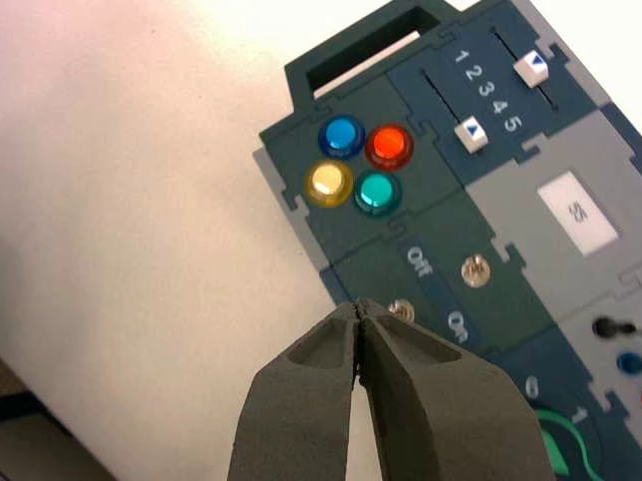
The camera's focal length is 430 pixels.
distance from camera to the blue button at x=343, y=137? (Unit: centimetres) Answer: About 28.5 cm from the camera.
Say how far the blue button at x=343, y=137 is from the surface at x=473, y=268. (Unit: centimetres) Answer: Roughly 11.9 cm.
For the log: distance between the surface at x=276, y=271 and the surface at x=171, y=172? (Unit: centimetres) Answer: About 14.5 cm.
What depth does the camera see the surface at x=473, y=268 at? (Unit: centimetres) Answer: The camera is 26.1 cm from the surface at x=473, y=268.
As seen in the photo, which lies farther from the camera: the surface at x=519, y=156 or the surface at x=276, y=271? Answer: The surface at x=276, y=271 is further away.
In this image, is the surface at x=171, y=172 over 20 cm away from the camera? Answer: Yes
